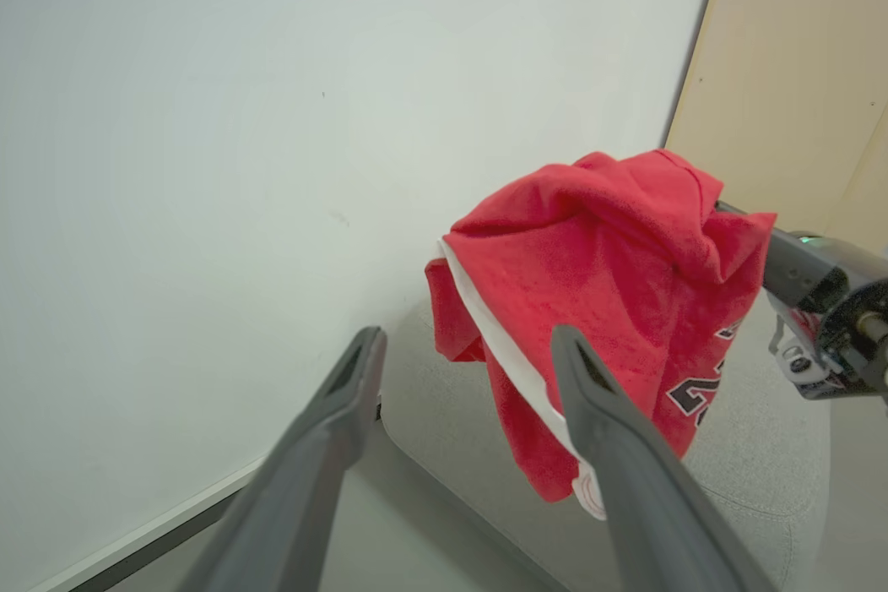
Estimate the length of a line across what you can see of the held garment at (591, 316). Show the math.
Physical span ≈ 14.1 cm
Edges: (449, 233), (717, 390)
Span in the image = √((717 - 449)² + (390 - 233)²) = 311 px
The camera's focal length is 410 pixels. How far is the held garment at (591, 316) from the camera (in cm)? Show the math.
Distance from the camera = focal length · physical span / span in the image = 410 · 14.1 / 311 = 18.6 cm
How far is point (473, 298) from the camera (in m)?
0.176
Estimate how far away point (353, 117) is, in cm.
56.1
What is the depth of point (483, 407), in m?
0.515
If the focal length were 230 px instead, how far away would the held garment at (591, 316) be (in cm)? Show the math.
Distance from the camera = focal length · physical span / span in the image = 230 · 14.1 / 311 = 10.4 cm
